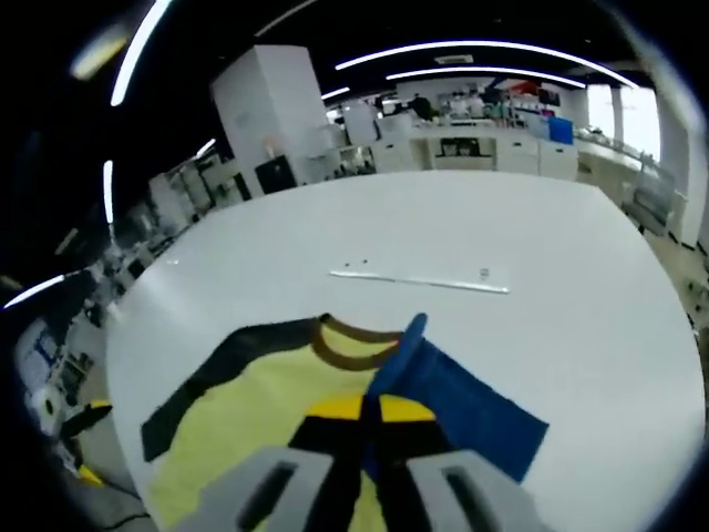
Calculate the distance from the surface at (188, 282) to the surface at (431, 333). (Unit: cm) Just about 72.4 centimeters.
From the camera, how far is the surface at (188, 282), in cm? Estimated at 59.0 centimeters.
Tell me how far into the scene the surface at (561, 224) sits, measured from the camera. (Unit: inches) Its depth is about 14.2 inches.
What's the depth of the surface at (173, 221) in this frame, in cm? I'd estimate 392.7 centimeters.
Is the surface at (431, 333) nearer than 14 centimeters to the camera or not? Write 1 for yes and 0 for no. 0
